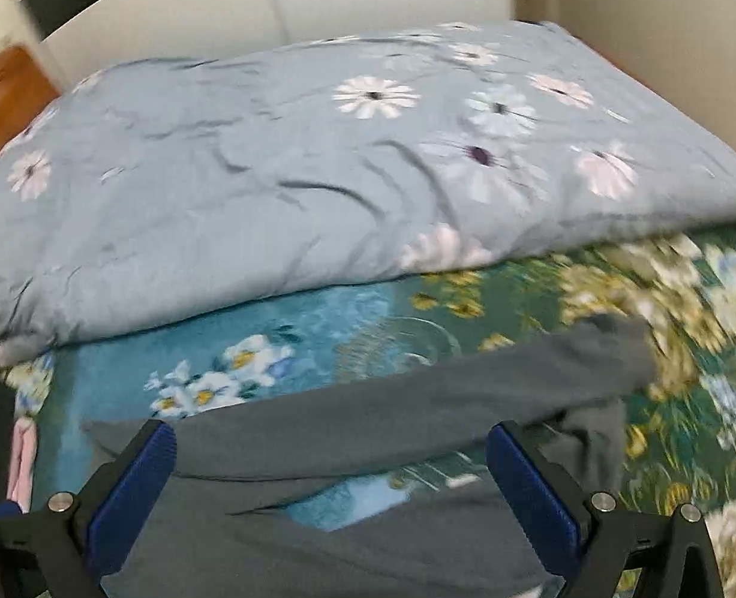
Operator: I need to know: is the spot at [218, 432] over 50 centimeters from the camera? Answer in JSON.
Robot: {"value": false}
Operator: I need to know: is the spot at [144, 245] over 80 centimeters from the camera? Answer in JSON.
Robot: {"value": false}
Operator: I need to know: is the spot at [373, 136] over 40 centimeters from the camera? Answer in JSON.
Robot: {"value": true}
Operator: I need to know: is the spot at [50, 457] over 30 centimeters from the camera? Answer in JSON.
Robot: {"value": true}
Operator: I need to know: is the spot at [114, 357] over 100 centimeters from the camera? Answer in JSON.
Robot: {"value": false}
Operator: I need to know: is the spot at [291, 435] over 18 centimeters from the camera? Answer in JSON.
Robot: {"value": true}
